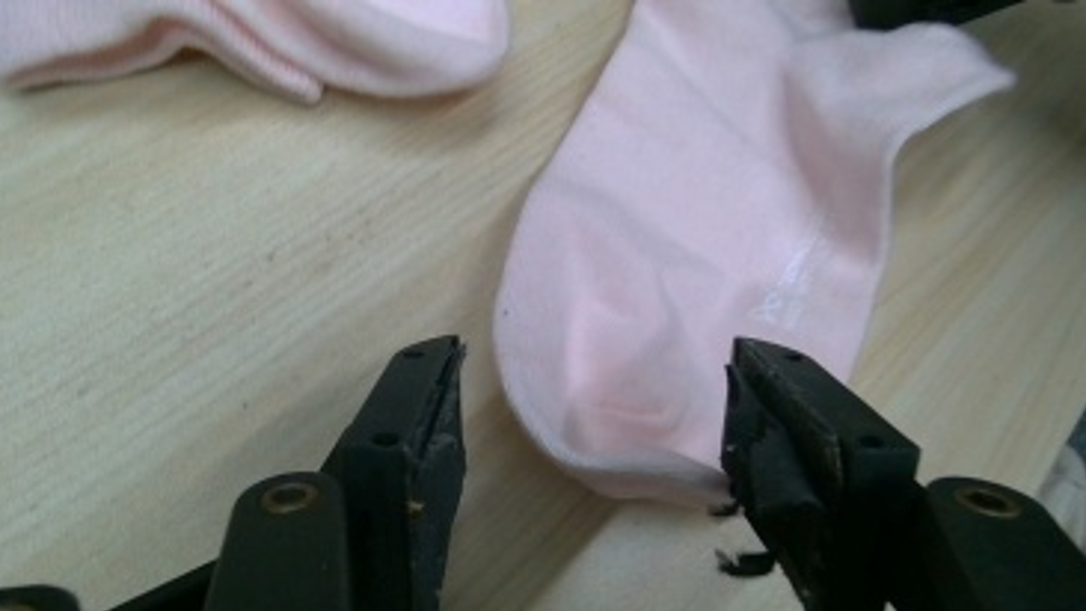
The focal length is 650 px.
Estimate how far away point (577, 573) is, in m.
0.122
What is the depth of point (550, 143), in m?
0.148
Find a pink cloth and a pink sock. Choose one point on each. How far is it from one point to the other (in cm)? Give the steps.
Pink cloth: pixel (384, 48), depth ~ 12.7 cm
Pink sock: pixel (704, 235), depth ~ 14.5 cm
Difference in the image plane ~ 7.6 cm
Depth difference = 14.5 - 12.7 = 1.8 cm
Straight-line distance = sqrt(difference in the image plane**2 + depth difference**2) = sqrt(7.6**2 + 1.8**2) = 7.8 cm
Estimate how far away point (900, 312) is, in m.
0.162
